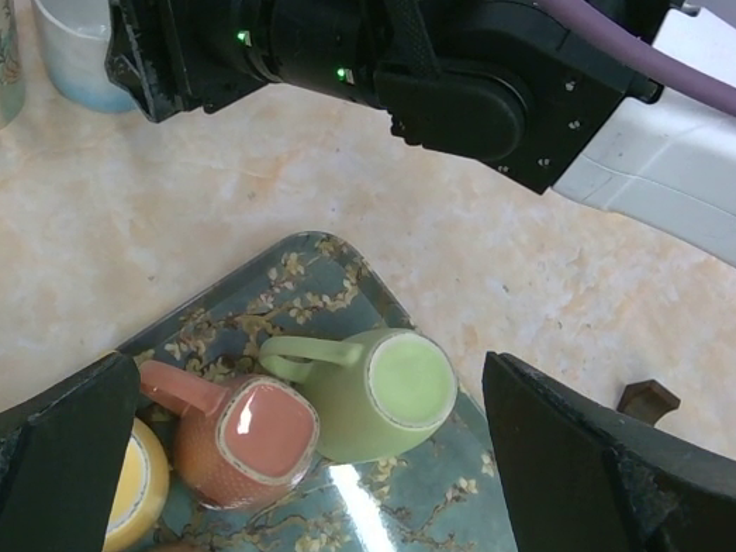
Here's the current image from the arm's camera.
Query: Is a leftward move in the image the correct choice for getting from the mug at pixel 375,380 to the small brown block at pixel 648,402?
Result: no
Query: Would the mug lead if the small brown block at pixel 648,402 and the mug got reeled in toward the camera together?
Result: yes
Query: Held up as a printed transparency and seen from its printed side, which side of the mug would the small brown block at pixel 648,402 be on, left or right?
Result: right
Query: A robot must reject the incorrect claim about distance to the camera. Which does it reject: the mug is nearer or the small brown block at pixel 648,402 is nearer?
Result: the small brown block is nearer
